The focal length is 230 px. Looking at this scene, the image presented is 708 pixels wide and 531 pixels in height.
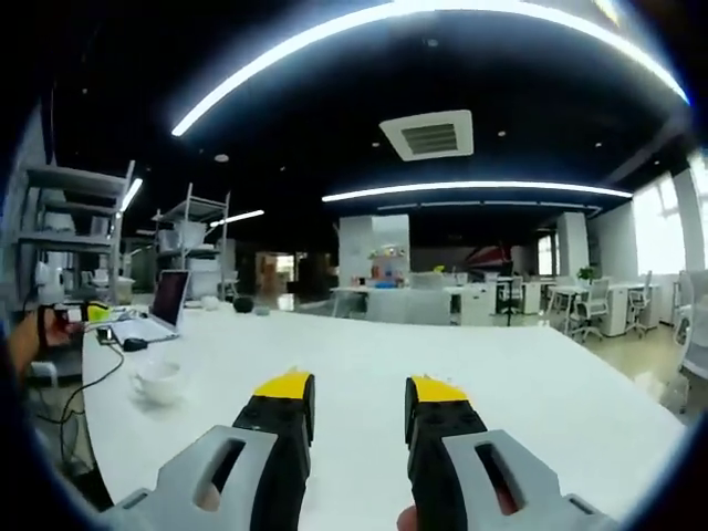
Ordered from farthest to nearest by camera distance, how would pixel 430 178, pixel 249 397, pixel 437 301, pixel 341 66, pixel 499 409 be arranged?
pixel 430 178
pixel 341 66
pixel 437 301
pixel 249 397
pixel 499 409

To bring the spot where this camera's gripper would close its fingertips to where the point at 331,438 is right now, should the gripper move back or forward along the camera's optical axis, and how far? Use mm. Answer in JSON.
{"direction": "forward", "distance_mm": 148}

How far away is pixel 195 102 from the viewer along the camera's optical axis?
142.1cm

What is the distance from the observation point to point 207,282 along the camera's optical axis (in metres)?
2.305

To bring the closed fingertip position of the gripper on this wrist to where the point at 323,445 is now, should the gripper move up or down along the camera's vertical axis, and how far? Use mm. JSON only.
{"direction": "down", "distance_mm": 197}

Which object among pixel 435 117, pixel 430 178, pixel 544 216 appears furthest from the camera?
pixel 544 216

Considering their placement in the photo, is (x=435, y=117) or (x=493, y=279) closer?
(x=435, y=117)

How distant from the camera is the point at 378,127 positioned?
2303 millimetres

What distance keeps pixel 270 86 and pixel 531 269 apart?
587.3cm

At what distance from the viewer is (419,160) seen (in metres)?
3.010

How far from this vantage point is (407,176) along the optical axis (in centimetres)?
353.9

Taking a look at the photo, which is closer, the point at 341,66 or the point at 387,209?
the point at 341,66

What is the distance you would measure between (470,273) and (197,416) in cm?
523.2

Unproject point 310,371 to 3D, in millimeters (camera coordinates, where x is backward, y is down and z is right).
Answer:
(-533, 258, -123)

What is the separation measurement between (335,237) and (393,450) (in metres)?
5.306

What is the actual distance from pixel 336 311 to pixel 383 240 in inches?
61.07

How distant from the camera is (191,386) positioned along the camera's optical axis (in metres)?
0.351

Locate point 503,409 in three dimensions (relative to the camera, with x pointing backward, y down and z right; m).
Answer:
(-0.301, 0.255, 0.258)

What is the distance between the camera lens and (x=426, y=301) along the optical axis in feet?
3.823

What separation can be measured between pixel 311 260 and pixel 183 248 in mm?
3644

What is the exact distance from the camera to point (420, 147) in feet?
7.903

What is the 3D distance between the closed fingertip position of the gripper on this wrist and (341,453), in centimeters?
23.0

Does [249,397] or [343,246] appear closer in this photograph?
[249,397]

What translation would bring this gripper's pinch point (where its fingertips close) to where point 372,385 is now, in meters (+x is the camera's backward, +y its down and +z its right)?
(-0.335, 0.201, 0.016)

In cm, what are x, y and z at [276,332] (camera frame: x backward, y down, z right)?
(-88.1, 26.3, -33.9)

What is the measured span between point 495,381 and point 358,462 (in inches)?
14.46

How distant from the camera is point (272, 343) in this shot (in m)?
0.735
